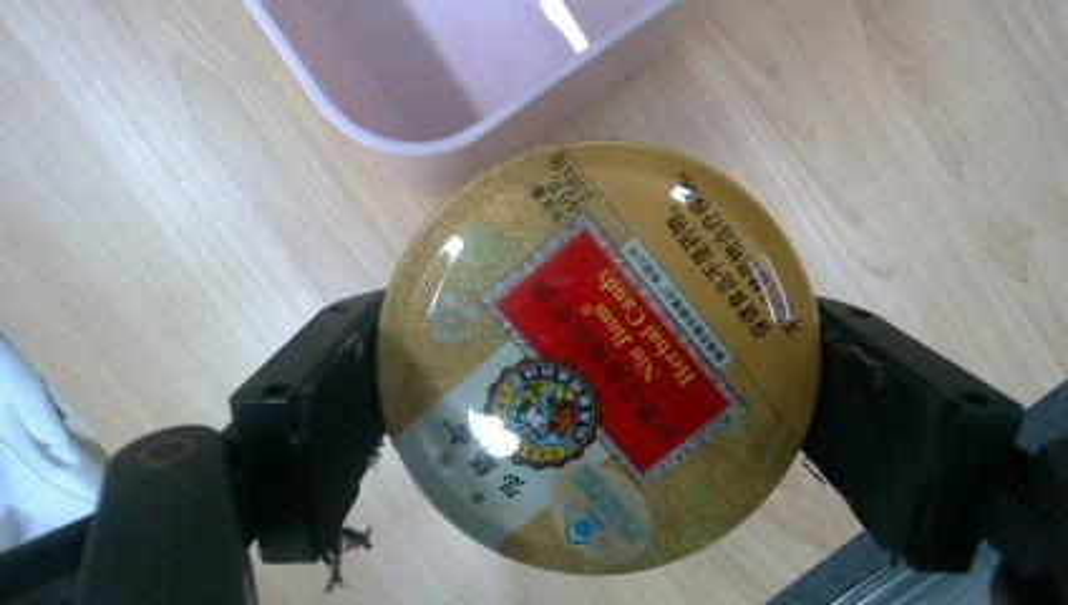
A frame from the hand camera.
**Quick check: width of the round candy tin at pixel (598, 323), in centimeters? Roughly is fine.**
7

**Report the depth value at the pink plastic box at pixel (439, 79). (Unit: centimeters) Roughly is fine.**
24

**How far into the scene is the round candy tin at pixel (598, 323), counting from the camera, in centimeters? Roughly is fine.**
8

